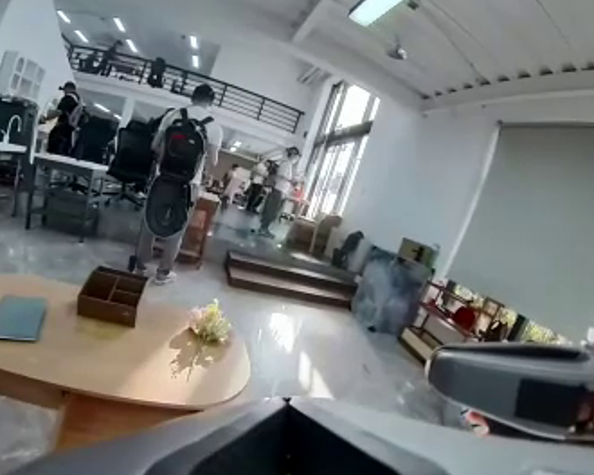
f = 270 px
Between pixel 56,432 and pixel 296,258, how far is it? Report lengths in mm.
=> approximately 3215 mm
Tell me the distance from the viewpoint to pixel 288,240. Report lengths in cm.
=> approximately 420.1 cm
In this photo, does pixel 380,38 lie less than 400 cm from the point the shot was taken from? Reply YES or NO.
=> YES
